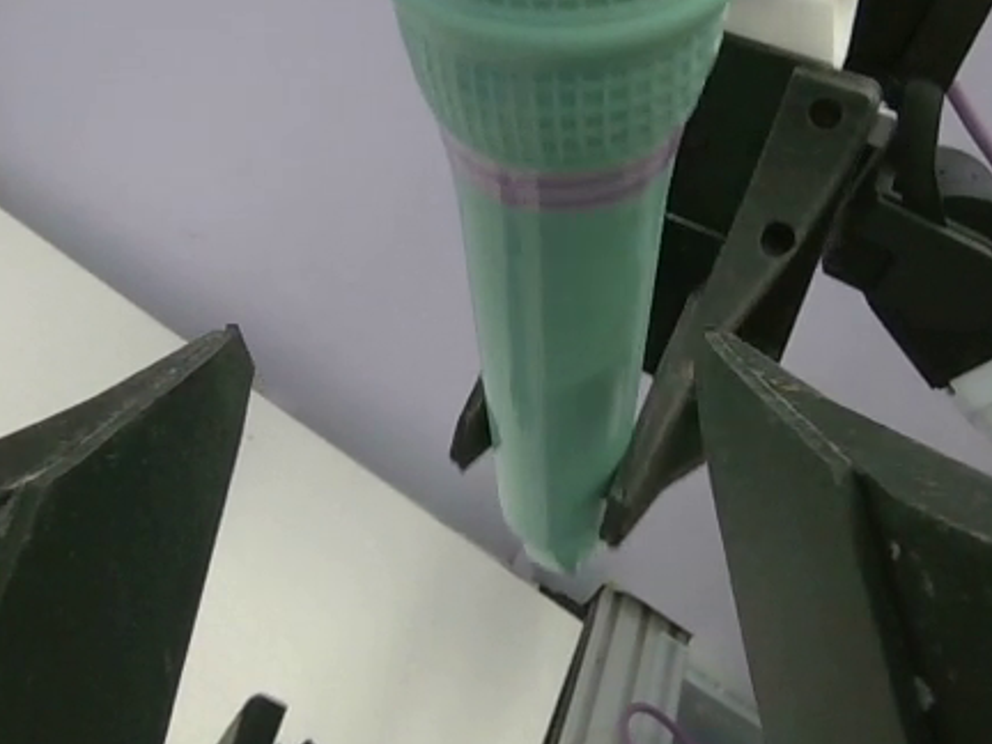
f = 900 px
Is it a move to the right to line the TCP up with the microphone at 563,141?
Yes

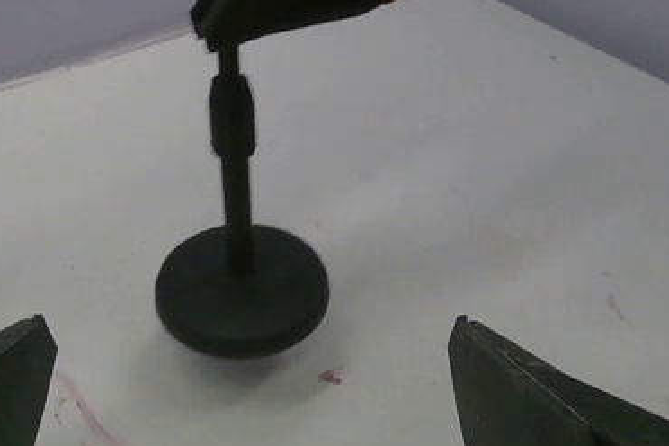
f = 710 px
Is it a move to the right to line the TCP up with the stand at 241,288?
No

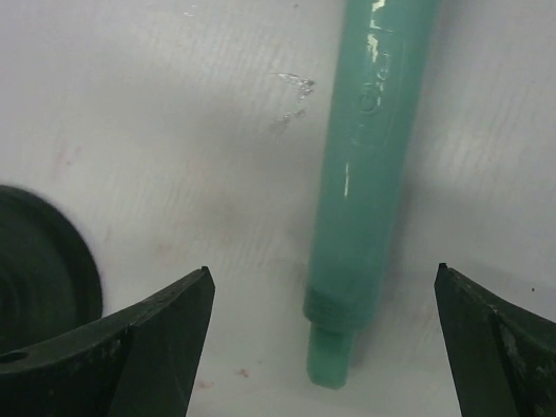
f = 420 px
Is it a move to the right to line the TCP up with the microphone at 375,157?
Yes

